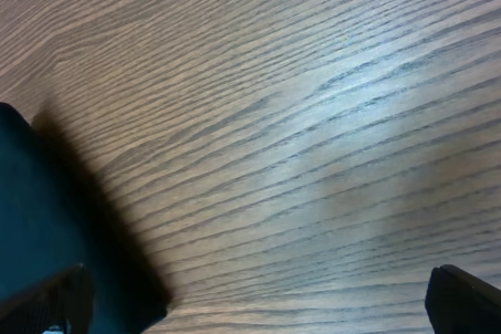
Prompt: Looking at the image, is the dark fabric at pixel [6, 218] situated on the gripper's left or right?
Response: left

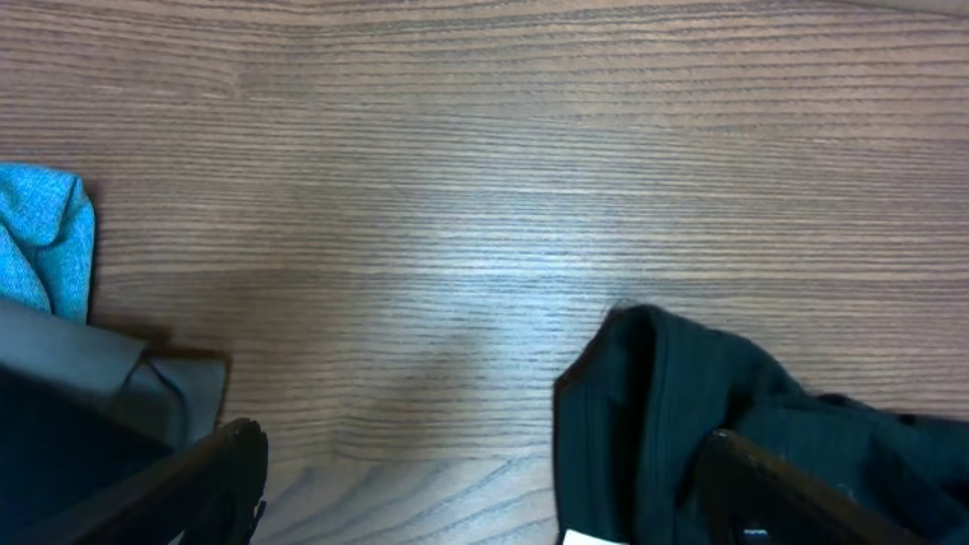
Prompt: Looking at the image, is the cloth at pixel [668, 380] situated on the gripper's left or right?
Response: right

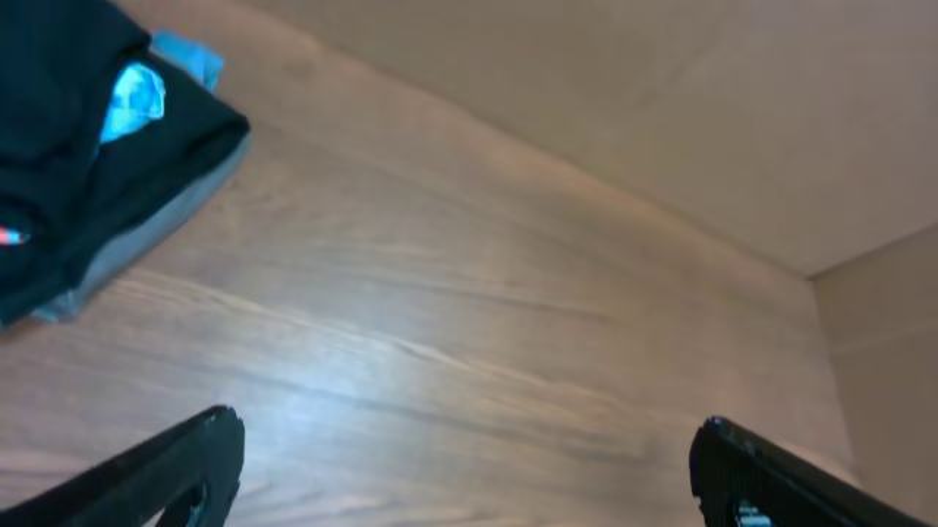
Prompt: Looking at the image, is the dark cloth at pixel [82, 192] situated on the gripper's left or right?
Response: left

